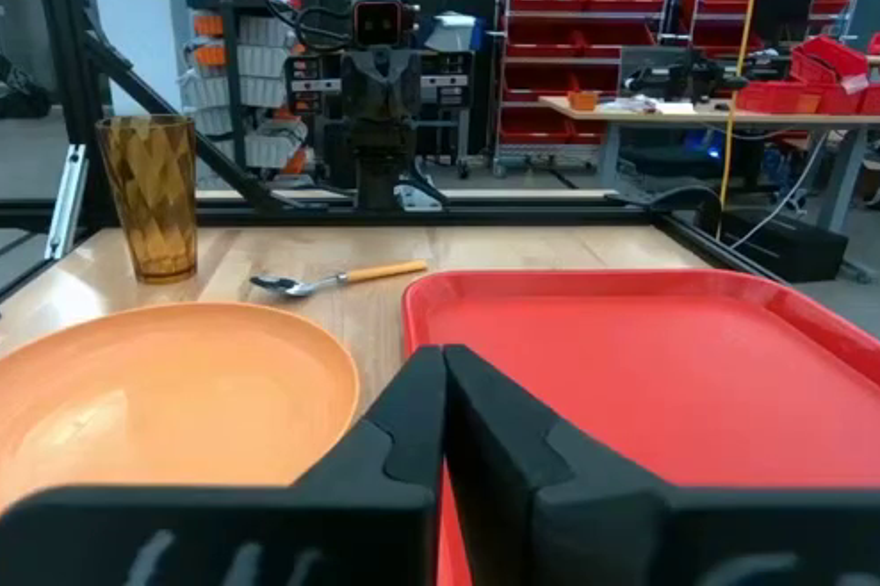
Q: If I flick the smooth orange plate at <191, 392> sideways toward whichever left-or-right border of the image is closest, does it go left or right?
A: left
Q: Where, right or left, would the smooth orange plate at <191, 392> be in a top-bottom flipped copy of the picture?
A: left
